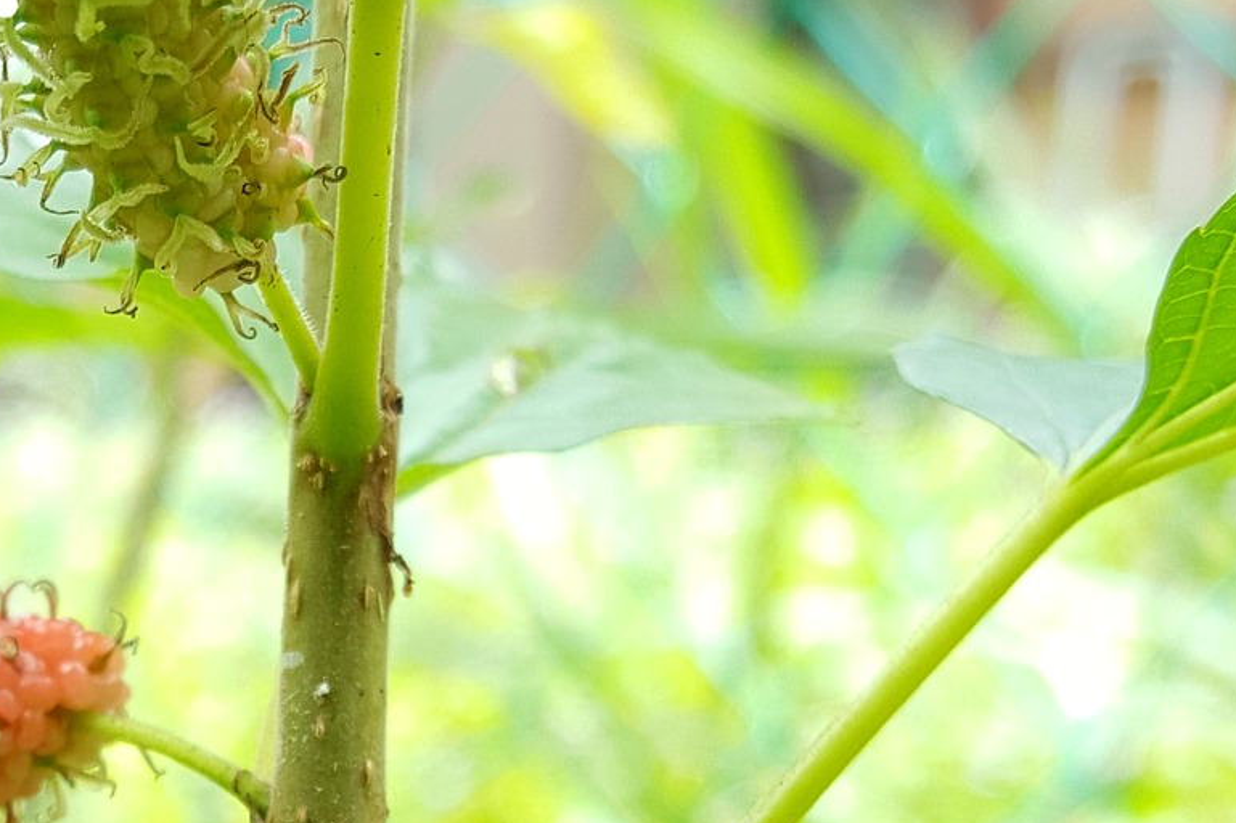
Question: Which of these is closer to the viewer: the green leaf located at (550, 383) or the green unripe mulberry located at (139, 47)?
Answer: The green unripe mulberry.

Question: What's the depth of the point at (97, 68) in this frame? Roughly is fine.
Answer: About 4 inches.

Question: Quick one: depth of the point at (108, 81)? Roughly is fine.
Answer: About 4 inches.

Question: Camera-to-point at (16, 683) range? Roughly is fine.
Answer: About 5 inches.

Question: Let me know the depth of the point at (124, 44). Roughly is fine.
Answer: About 4 inches.

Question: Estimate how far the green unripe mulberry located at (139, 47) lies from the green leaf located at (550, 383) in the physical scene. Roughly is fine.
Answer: About 2 inches.

